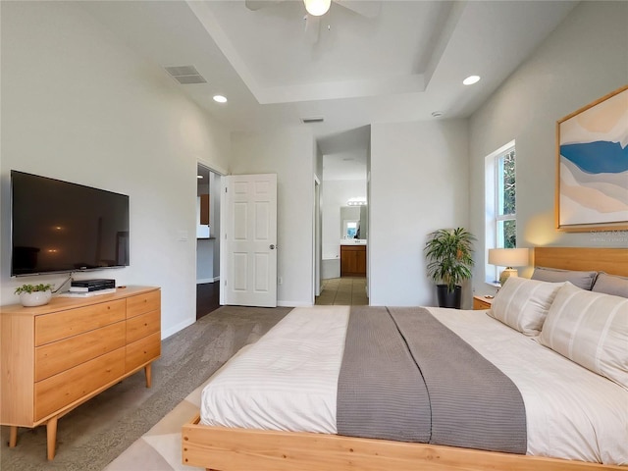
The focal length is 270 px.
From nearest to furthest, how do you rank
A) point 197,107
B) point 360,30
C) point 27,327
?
point 27,327, point 360,30, point 197,107

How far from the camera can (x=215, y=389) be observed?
44.0 inches

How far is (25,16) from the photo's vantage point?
170 centimetres

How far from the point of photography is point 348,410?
102cm

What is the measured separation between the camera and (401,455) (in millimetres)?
990

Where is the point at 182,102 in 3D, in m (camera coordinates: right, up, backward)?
(-1.60, 1.61, -3.25)

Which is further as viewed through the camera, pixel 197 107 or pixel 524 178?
pixel 197 107

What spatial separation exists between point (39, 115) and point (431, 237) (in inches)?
169

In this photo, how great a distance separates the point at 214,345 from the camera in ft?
9.21

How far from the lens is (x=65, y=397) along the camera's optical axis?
145 centimetres

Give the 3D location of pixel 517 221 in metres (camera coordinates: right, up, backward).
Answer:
(2.11, 0.15, -2.78)

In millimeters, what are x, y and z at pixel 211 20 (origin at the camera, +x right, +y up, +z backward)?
(-892, 1874, -2336)

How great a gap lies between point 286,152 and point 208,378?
11.2 feet

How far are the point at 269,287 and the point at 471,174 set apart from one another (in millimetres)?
3491

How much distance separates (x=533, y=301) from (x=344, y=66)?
2.92 metres

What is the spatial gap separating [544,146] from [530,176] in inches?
11.5

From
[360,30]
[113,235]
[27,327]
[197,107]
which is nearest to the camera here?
[27,327]

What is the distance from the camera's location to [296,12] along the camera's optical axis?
7.68 feet

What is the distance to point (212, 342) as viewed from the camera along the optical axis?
2.89 meters

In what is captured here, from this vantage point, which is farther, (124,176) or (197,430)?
(124,176)

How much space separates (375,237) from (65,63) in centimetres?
370

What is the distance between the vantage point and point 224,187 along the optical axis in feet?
14.6

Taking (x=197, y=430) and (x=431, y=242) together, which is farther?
(x=431, y=242)
